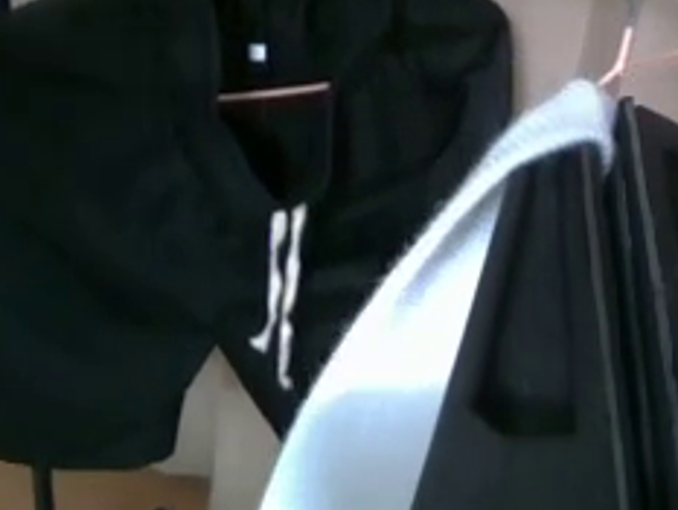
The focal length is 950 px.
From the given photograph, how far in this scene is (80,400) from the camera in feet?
2.642

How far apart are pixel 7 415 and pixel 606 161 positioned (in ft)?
2.488

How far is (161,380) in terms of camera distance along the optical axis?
0.853 metres

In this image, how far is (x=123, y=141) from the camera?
642mm

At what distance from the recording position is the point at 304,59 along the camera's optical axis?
0.706 m

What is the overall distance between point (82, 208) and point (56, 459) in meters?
0.274

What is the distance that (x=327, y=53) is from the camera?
0.709 metres

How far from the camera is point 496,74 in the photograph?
761 mm

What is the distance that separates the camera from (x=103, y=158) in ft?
2.110

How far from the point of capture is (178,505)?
5.182 feet

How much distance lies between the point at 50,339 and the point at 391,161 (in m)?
0.285

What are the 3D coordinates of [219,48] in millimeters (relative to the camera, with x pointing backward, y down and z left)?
(-629, -135, 74)

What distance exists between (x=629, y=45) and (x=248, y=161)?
1.002 feet

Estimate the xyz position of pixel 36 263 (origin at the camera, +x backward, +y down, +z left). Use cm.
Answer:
(-71.6, 0.4, 20.5)

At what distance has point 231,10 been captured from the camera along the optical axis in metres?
0.665

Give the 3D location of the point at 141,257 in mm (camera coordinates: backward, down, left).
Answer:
(-688, 0, 131)
